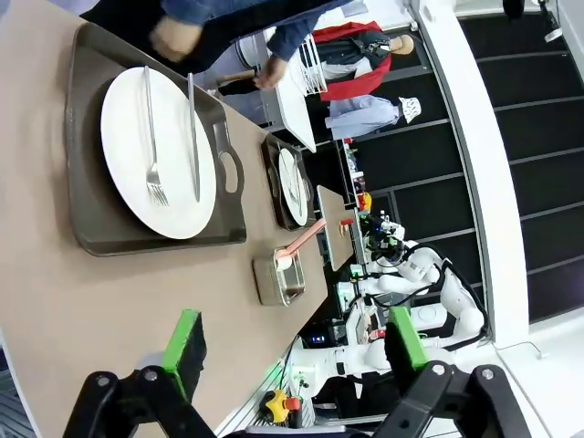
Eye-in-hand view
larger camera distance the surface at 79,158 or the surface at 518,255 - The surface at 518,255
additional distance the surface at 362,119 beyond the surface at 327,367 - 190 cm
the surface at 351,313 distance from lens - 240 cm
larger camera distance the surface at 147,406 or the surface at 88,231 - The surface at 88,231
